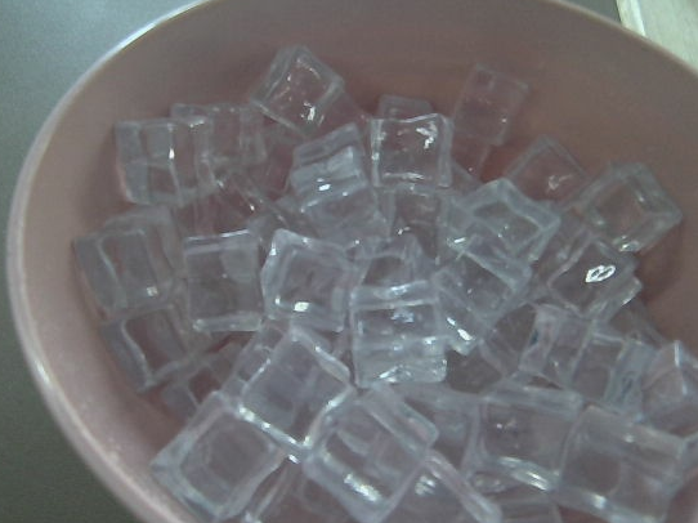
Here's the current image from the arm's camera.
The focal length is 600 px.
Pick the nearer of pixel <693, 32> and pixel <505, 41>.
pixel <505, 41>

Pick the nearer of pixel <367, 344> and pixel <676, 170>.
pixel <367, 344>

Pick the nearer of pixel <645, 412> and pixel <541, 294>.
pixel <645, 412>

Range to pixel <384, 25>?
21.2 cm

